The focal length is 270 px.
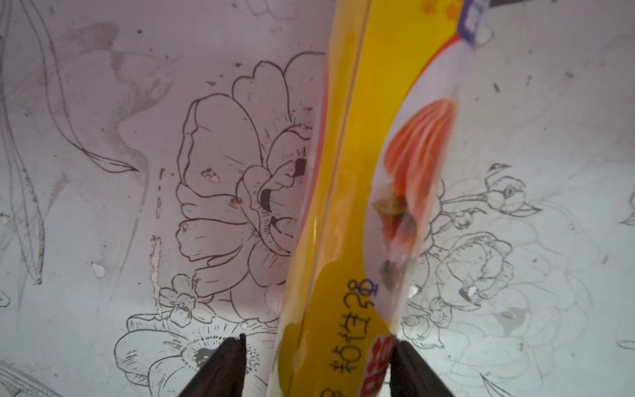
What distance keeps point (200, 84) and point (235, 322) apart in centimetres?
9.3

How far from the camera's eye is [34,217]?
11.5 cm

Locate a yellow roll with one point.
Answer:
(346,216)

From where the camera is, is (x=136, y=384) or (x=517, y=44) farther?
(x=136, y=384)

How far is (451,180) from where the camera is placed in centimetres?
10.1

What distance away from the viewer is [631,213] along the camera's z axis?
99 mm

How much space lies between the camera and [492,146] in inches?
3.87

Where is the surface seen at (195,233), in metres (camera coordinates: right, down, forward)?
(-0.051, 0.014, 0.112)

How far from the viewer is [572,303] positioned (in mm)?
107

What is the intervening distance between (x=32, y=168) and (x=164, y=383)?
0.346 ft

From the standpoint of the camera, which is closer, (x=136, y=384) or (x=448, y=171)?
(x=448, y=171)

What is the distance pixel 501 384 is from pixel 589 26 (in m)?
0.13

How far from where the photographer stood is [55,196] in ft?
0.37

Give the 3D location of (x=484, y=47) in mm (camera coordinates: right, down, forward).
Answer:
(57, -48, 92)

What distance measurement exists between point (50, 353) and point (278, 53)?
16.7 centimetres

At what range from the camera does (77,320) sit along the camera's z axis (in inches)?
4.87

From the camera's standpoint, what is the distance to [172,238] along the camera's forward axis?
0.371 ft
